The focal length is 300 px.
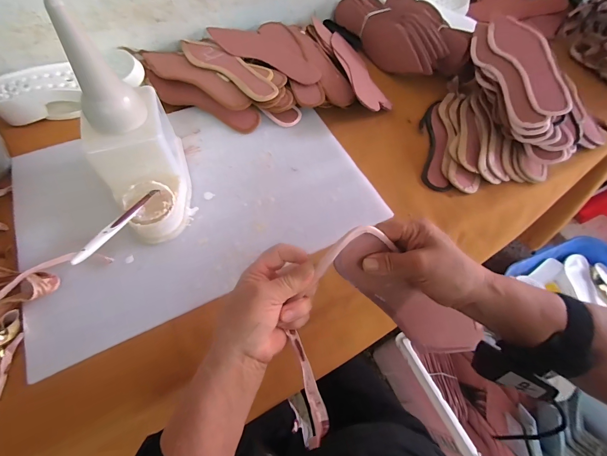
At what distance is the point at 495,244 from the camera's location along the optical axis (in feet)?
1.771

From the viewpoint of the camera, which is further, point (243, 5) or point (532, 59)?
point (243, 5)

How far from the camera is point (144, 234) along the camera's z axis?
41.3cm

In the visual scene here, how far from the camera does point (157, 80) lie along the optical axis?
1.847 feet

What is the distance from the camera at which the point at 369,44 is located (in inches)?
25.34

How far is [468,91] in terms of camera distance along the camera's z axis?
0.615 meters

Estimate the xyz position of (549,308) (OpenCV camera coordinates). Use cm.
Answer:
(21.1, 6.9, 25.5)

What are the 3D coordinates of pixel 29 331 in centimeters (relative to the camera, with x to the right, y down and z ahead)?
(-33.5, 12.7, 36.3)

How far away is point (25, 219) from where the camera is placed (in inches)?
17.78

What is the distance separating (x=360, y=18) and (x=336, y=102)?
0.291m

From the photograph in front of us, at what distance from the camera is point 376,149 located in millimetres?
543

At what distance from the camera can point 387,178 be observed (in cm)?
50.9

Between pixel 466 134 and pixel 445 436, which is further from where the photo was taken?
pixel 445 436

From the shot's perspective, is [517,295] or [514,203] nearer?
[517,295]

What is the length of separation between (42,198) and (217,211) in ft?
0.952

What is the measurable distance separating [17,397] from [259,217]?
1.157 ft

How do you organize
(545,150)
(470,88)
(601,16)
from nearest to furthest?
(545,150)
(470,88)
(601,16)

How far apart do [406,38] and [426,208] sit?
1.186 ft

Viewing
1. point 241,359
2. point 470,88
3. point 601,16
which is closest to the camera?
point 241,359

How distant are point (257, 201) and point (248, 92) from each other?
8.24 inches

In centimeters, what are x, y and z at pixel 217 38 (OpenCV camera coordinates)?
(-17.6, -38.9, 61.0)

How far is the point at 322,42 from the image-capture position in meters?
0.608

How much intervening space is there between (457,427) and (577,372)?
56.0cm
